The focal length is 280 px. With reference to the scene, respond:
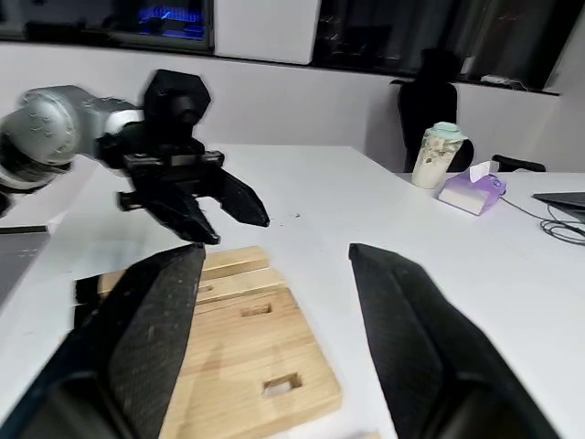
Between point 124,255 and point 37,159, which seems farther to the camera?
point 124,255

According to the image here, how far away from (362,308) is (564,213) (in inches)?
31.90

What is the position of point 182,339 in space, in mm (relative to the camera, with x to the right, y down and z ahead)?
(-31, 31, 83)

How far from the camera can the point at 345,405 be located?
24.8 cm

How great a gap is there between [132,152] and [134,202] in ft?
0.143

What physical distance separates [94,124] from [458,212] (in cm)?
64.2

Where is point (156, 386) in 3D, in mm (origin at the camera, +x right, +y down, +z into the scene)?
(-32, 37, 68)

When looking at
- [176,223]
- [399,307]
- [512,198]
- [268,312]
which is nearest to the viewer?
[399,307]

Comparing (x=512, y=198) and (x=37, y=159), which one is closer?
(x=37, y=159)

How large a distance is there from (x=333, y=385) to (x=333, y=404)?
0.014 metres

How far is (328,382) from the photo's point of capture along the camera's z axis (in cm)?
23.0

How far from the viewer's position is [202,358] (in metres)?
0.242

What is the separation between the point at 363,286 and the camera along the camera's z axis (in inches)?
3.58

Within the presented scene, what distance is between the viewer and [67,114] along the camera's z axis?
0.825 ft

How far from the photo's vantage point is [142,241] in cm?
40.1

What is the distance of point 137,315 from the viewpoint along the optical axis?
6.1 cm

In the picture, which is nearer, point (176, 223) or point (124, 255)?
point (176, 223)

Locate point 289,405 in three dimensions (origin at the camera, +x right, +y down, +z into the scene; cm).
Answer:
(0.1, 13.0, 21.3)

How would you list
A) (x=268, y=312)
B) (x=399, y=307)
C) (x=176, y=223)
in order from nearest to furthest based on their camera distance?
(x=399, y=307) → (x=176, y=223) → (x=268, y=312)

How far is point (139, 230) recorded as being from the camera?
426 mm

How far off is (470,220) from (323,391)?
50.8cm

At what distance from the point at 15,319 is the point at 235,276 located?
227 millimetres

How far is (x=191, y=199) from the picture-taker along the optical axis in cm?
20.6
